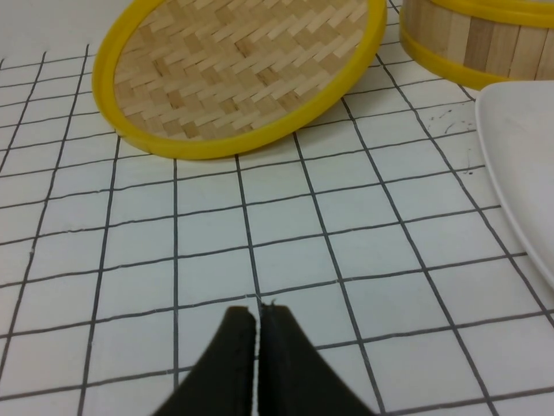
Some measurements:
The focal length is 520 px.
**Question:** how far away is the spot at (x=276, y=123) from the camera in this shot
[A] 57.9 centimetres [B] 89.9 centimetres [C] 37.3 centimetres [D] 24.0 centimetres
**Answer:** [C] 37.3 centimetres

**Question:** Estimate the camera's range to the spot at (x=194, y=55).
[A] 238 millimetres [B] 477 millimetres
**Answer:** [B] 477 millimetres

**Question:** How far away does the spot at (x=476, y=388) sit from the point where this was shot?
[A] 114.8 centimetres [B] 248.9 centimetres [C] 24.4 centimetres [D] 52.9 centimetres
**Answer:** [C] 24.4 centimetres

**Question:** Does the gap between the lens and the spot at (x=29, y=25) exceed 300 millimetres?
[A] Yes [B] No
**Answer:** [A] Yes

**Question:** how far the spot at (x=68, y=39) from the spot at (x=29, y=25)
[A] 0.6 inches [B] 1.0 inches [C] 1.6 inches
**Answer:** [C] 1.6 inches

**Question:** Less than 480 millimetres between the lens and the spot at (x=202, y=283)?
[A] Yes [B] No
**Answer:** [A] Yes

